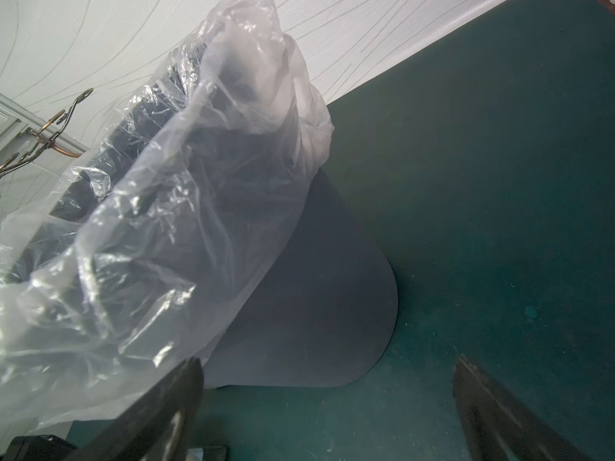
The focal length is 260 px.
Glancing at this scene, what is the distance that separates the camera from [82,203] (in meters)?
0.262

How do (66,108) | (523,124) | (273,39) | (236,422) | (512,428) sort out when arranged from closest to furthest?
(512,428) < (273,39) < (523,124) < (236,422) < (66,108)

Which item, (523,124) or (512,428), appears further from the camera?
(523,124)

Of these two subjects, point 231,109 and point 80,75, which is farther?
point 80,75

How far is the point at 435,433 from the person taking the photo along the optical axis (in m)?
0.236

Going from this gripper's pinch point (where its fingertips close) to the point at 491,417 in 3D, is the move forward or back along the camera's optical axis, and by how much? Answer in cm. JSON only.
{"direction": "back", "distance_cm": 2.4}

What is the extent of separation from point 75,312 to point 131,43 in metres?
0.686

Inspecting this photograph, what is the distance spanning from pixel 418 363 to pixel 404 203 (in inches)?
7.72

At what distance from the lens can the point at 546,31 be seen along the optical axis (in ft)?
1.165

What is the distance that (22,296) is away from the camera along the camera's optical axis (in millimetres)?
92

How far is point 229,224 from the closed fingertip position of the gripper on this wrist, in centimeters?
7.2

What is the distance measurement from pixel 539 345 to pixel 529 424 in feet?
0.727

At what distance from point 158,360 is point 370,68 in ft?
2.097

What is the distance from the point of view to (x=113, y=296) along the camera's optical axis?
96 millimetres

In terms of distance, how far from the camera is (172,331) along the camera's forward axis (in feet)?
0.361

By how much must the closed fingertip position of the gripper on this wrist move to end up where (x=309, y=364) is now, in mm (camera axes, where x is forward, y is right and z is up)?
(136, -4, -62)

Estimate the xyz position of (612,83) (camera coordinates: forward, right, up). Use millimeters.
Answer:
(273, 355, 159)

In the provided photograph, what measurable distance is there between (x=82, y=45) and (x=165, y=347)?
29.66 inches

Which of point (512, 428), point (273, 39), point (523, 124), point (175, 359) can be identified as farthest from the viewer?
point (523, 124)

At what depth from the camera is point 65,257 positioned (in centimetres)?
9.2

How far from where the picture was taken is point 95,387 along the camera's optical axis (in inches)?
4.30

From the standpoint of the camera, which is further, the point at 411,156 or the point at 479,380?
the point at 411,156

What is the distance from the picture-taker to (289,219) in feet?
0.511

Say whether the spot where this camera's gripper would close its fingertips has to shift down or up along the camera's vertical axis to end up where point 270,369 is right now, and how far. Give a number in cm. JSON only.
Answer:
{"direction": "down", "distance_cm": 5.3}

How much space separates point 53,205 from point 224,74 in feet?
0.751

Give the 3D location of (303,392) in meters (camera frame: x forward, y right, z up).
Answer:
(0.332, -0.003, -0.190)

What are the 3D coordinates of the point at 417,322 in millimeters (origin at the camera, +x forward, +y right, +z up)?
(286, 125, -97)
